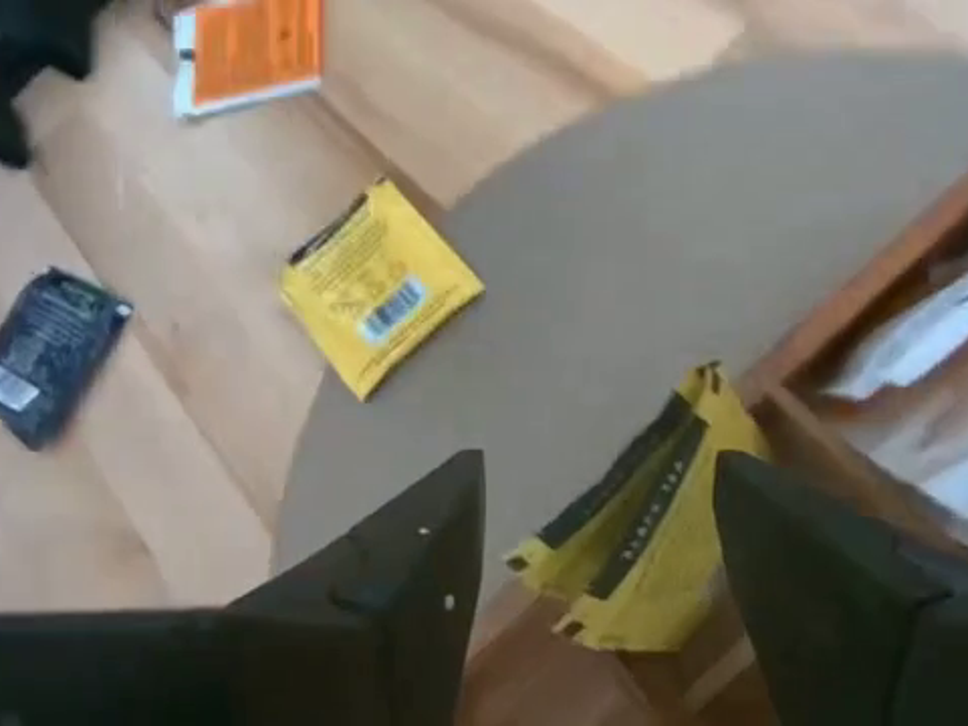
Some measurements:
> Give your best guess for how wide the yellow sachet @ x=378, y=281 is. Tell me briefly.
Approximately 6.5 cm.
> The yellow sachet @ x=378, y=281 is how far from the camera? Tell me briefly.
Depth: 25.9 cm.
